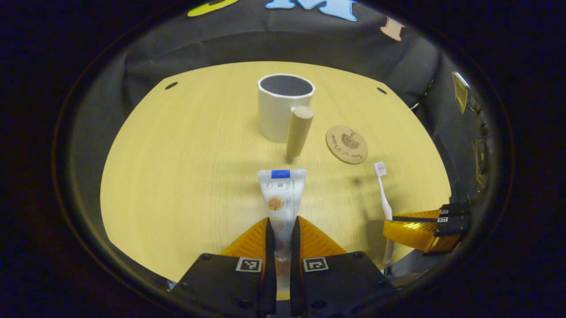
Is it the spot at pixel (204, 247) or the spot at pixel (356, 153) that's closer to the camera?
spot at pixel (204, 247)
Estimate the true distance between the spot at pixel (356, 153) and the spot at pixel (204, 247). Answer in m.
0.305
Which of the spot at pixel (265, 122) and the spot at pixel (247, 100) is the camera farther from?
spot at pixel (247, 100)
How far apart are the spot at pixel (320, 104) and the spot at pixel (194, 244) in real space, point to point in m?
0.393
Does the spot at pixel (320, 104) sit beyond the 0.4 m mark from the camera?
No.
